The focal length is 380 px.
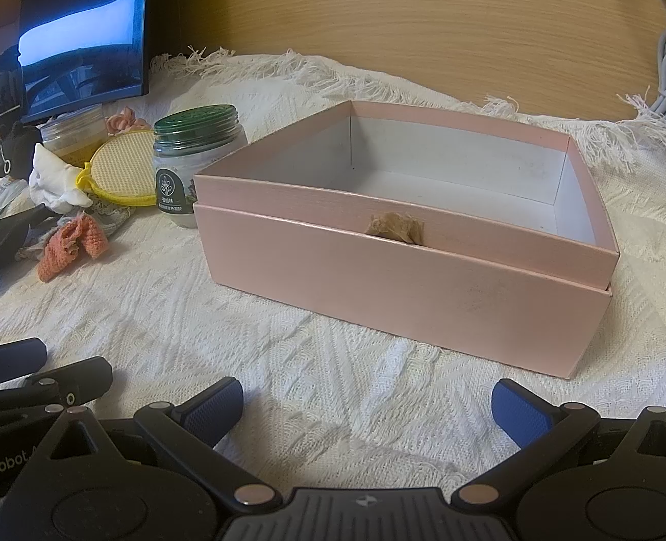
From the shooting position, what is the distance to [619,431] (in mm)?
66

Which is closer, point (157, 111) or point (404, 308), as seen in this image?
point (404, 308)

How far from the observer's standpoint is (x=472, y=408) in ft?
0.459

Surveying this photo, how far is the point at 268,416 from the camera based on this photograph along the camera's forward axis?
0.142 metres

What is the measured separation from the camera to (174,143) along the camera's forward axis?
0.246 meters

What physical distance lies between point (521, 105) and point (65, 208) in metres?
0.446

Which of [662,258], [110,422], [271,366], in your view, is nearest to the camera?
[110,422]

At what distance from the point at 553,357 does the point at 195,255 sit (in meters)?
0.220

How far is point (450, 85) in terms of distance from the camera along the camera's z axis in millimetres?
365

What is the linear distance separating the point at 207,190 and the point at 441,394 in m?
0.145

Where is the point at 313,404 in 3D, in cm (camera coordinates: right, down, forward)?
(-0.8, 5.4, 14.6)

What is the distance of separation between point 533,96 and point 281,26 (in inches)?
13.14

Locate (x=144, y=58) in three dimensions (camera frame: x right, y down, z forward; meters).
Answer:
(-0.264, -0.293, 0.416)

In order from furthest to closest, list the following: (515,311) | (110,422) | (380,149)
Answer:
(380,149)
(515,311)
(110,422)

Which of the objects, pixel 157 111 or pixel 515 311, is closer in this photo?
pixel 515 311

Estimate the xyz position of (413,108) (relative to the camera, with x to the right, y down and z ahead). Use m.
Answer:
(0.066, -0.141, 0.302)

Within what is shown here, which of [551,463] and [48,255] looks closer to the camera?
[551,463]

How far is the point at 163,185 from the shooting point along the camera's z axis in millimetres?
258

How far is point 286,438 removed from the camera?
0.134 metres

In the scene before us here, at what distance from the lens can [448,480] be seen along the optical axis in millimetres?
114

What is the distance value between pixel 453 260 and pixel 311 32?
0.421 metres

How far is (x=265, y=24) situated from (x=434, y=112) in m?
0.317

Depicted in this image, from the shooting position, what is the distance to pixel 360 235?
0.152 meters
